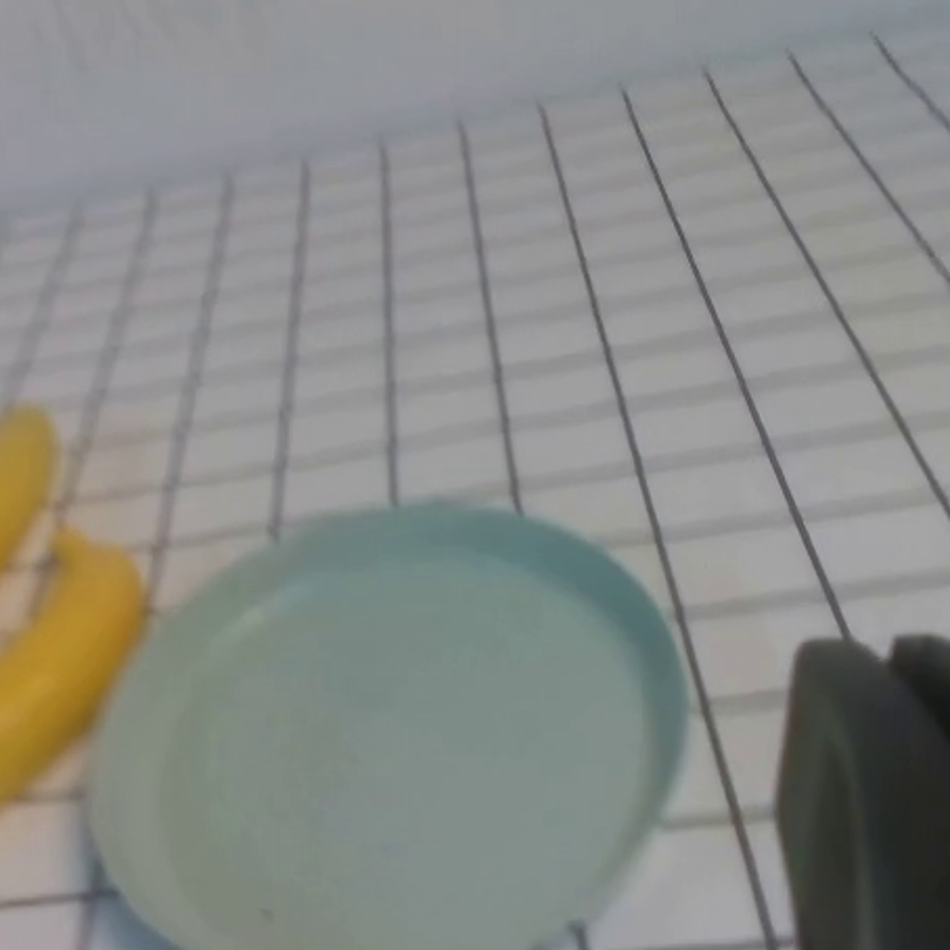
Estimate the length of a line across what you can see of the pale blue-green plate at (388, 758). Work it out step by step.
Actual size ≈ 18.5 cm
Edge pixels: (97, 741), (683, 741)
Size in pixels = 683 - 97 = 586 px
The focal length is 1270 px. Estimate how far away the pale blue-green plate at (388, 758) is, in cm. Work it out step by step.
Depth = focal length × actual size / size in pixels = 1270 × 18.5 / 586 = 40.1 cm
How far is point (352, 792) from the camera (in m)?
0.396
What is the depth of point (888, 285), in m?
0.556
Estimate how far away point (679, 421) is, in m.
0.511
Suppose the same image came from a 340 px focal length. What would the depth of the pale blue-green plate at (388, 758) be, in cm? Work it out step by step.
Depth = focal length × actual size / size in pixels = 340 × 18.5 / 586 = 10.7 cm
